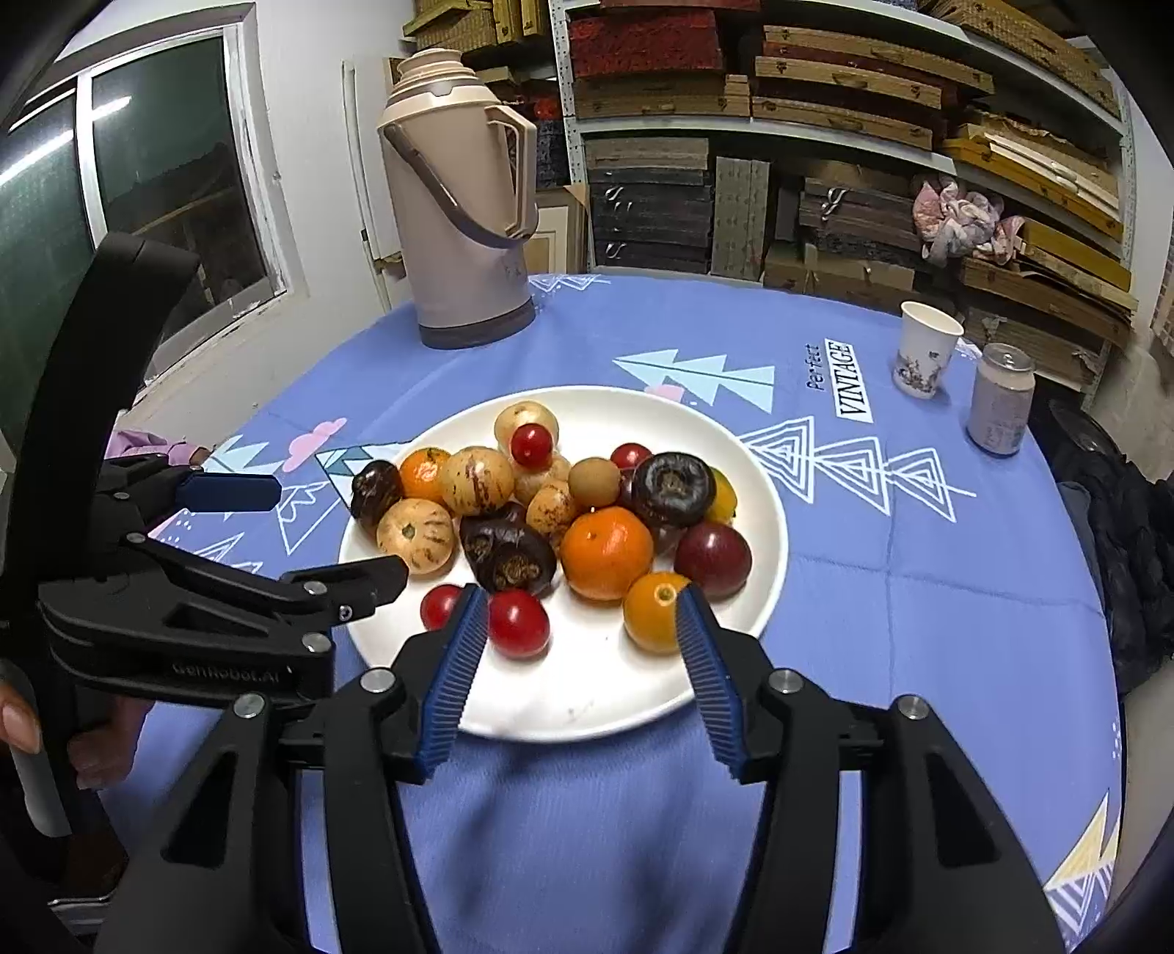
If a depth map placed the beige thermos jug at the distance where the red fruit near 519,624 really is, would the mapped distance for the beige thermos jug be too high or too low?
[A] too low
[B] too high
A
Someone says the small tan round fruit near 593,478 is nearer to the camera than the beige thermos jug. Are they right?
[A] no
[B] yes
B
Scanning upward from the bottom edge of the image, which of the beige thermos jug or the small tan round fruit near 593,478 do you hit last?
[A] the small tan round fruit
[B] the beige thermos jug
B
